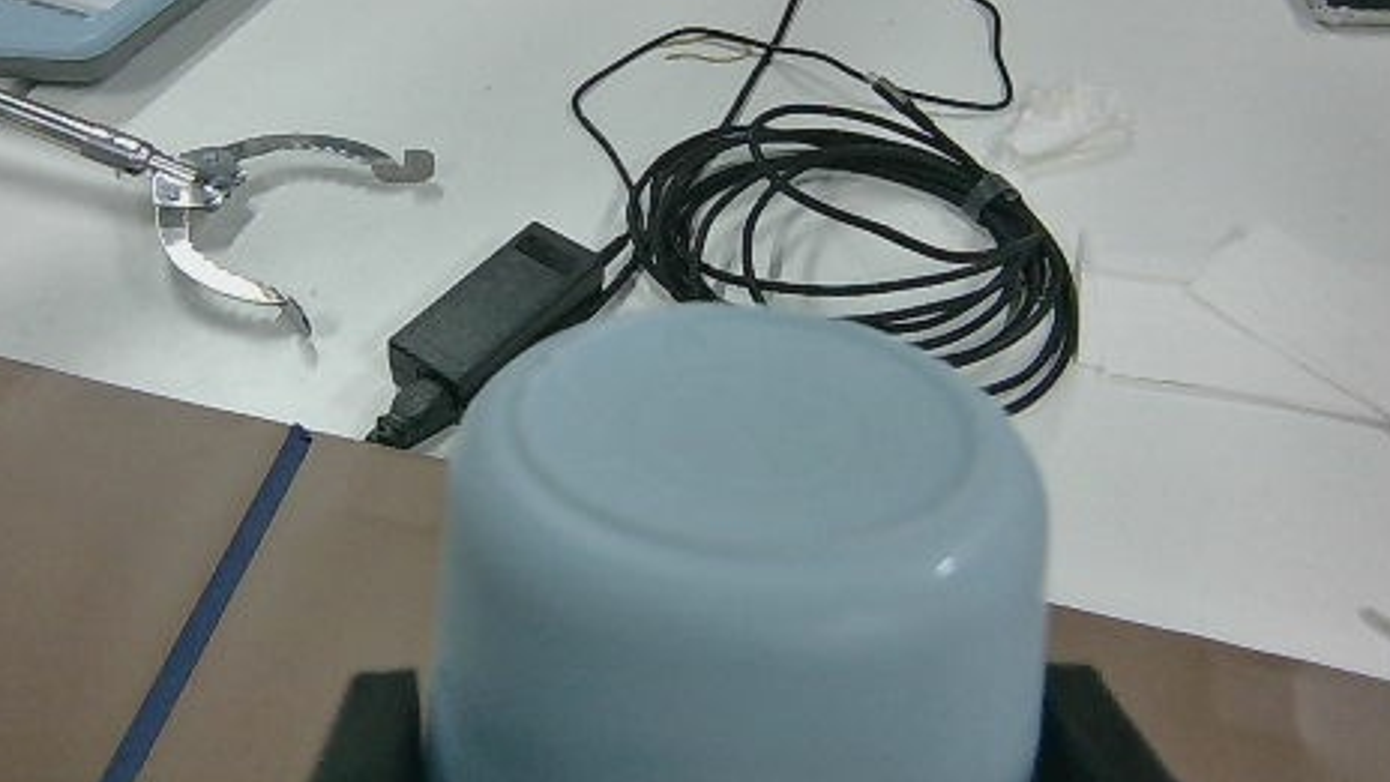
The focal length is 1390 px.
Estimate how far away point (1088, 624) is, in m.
0.470
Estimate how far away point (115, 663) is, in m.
0.455
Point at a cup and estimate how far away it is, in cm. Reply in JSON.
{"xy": [741, 669], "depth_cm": 11.0}
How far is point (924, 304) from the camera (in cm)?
65.6
